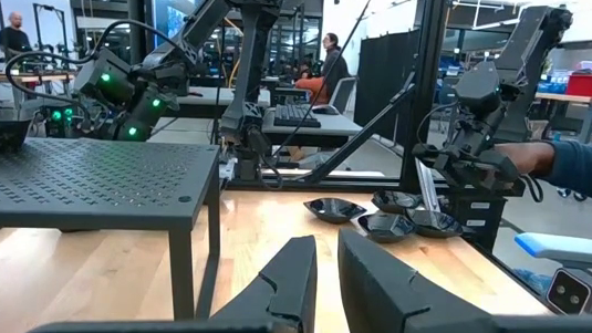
The nearer to the camera, of the spot at pixel column 374, row 270 and the spot at pixel column 496, row 20, is the spot at pixel column 374, row 270.
The real-world distance between the spot at pixel column 79, row 77 and the spot at pixel column 464, row 249 is approximately 24.9 inches.
The depth of the spot at pixel column 464, row 249 is 21.5 inches.
The 3D distance between the spot at pixel column 496, row 20 and the spot at pixel column 374, row 270 comes to 204.4 inches.
The spot at pixel column 495, row 11 and the spot at pixel column 79, row 77 differ in depth, and the closer of them is the spot at pixel column 79, row 77.
